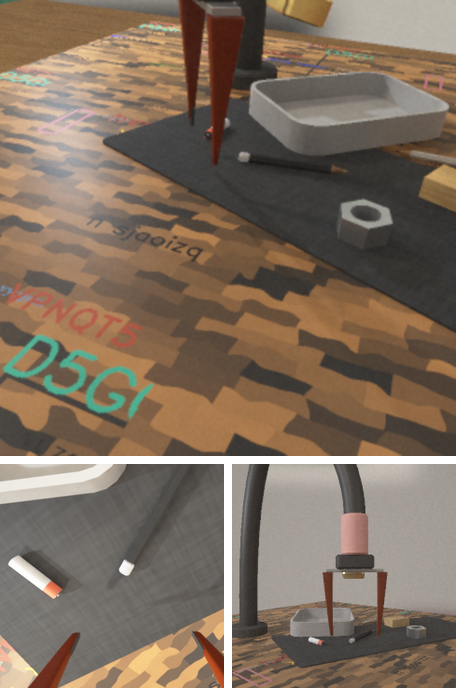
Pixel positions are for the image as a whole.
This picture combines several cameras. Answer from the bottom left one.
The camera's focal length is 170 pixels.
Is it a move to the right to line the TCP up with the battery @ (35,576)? no
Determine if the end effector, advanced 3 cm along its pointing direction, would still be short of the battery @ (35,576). no
